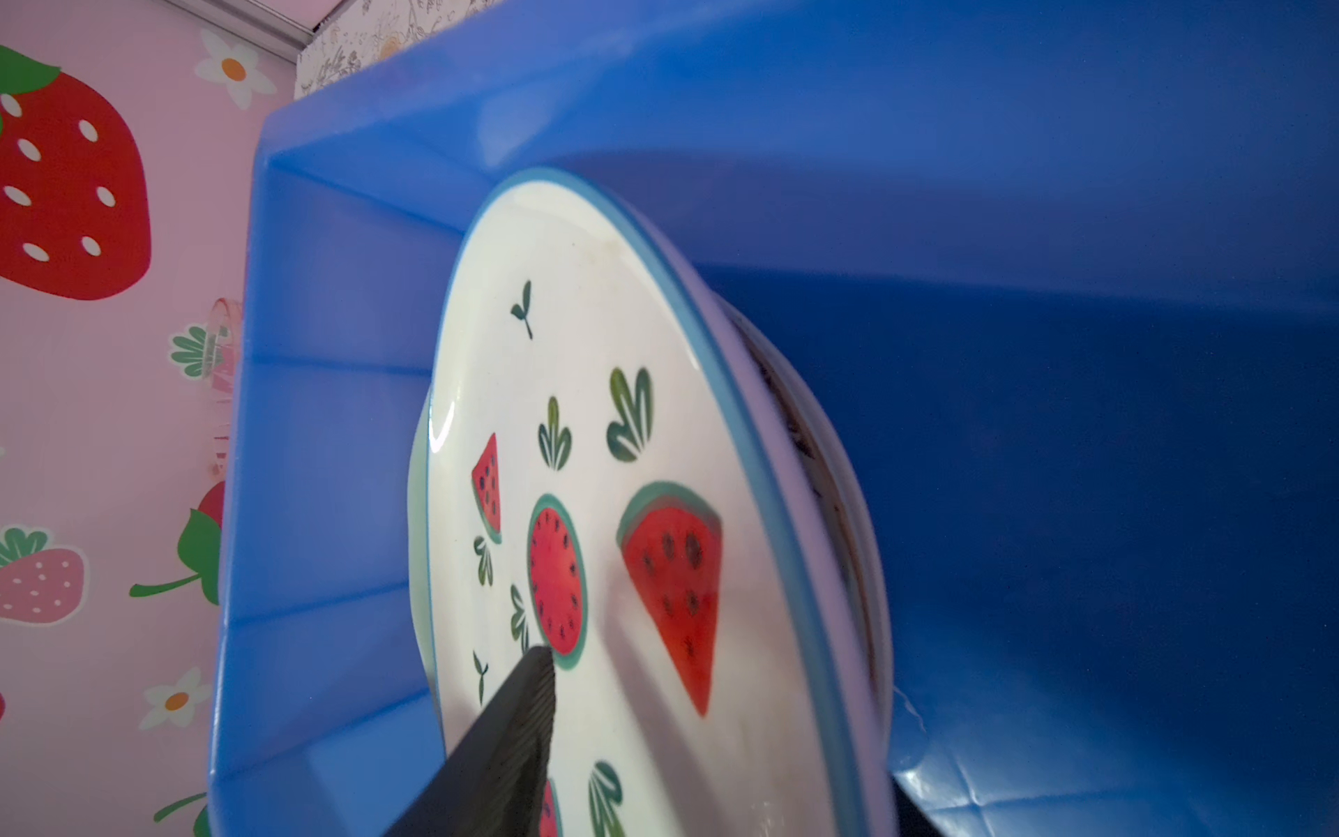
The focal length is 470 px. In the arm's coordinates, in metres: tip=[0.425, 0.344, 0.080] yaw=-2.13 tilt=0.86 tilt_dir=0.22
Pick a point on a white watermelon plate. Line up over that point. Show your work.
White watermelon plate: pixel (615, 434)
Going straight down, the gripper lands at: (656, 676)
Gap right in the image ~ -0.002 m
Gap up in the image ~ 0.045 m
Image right, in the arm's axes = (cos(yaw), sin(yaw)) = (cos(-2.13), sin(-2.13)) = (-0.531, -0.848)
Image up, in the arm's axes = (-sin(yaw), cos(yaw)) = (0.848, -0.531)
Move = gap right * image right + gap up * image up = -0.002 * (-0.531, -0.848) + 0.045 * (0.848, -0.531) = (0.039, -0.022) m
Target = tip + move = (0.425, 0.344) + (0.039, -0.022) = (0.464, 0.322) m
Distance to move = sqrt(0.039**2 + (-0.022)**2) = 0.045 m
Lined up before the move (within 0.02 m)? 0.045 >= 0.02, so no
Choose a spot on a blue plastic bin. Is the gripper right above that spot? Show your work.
Blue plastic bin: pixel (1086, 507)
Going straight down, the gripper lands at: (656, 676)
Gap right in the image ~ 0.069 m
Gap up in the image ~ 0.030 m
Image right, in the arm's axes = (cos(yaw), sin(yaw)) = (cos(-2.13), sin(-2.13)) = (-0.531, -0.848)
Image up, in the arm's axes = (-sin(yaw), cos(yaw)) = (0.848, -0.531)
Move = gap right * image right + gap up * image up = 0.069 * (-0.531, -0.848) + 0.030 * (0.848, -0.531) = (-0.011, -0.074) m
Target = tip + move = (0.425, 0.344) + (-0.011, -0.074) = (0.414, 0.270) m
Distance to move = sqrt((-0.011)**2 + (-0.074)**2) = 0.075 m
Lined up (within 0.02 m)? 0.075 >= 0.02, so no
